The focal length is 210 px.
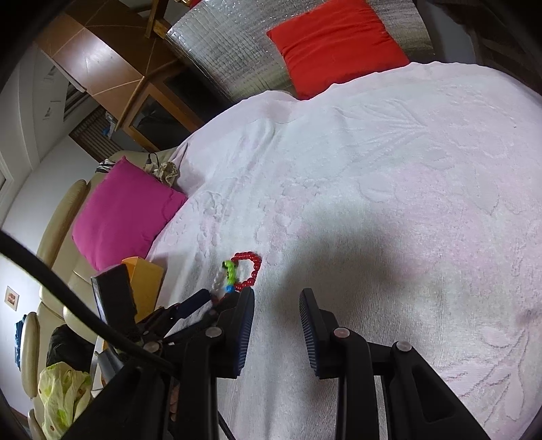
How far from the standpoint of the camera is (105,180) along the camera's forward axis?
0.538 m

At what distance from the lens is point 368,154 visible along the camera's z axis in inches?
8.53

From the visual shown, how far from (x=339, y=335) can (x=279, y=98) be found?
59.8cm

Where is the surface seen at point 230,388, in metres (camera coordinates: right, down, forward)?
(-0.044, 0.153, 0.170)

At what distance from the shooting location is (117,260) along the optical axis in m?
0.483

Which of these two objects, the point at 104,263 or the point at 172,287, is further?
the point at 104,263

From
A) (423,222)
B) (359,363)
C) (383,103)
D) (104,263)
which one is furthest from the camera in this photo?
(104,263)

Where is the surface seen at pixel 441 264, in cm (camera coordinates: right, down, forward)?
(12.7, 2.0, 11.9)

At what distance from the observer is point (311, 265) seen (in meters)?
0.193

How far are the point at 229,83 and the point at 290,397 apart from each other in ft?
3.642

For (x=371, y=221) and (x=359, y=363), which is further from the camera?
(x=371, y=221)

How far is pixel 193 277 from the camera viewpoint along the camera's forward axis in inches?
12.18

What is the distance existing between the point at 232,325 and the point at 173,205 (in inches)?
22.24

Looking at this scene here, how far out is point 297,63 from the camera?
0.512 metres

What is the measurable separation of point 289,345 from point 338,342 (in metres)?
0.105

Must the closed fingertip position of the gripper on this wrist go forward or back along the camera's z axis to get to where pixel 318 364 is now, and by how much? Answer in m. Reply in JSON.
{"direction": "back", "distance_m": 0.061}

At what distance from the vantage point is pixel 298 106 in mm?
464

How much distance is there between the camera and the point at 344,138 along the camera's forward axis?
0.869 feet

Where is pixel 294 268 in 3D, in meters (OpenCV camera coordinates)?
(0.020, 0.030, 0.203)

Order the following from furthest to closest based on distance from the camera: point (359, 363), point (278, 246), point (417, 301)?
point (278, 246), point (417, 301), point (359, 363)

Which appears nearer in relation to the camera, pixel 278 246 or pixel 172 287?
pixel 278 246

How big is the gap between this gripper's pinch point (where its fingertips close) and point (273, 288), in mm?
79

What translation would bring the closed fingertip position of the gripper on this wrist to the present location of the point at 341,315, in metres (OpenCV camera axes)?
(0.053, 0.025, 0.022)

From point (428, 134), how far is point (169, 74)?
1024 millimetres

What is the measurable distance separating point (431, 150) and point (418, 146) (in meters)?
0.018

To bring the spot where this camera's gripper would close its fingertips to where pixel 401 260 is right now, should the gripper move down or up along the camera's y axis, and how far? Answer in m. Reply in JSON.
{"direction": "up", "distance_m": 0.019}

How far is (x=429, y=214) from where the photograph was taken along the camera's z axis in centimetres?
14.2
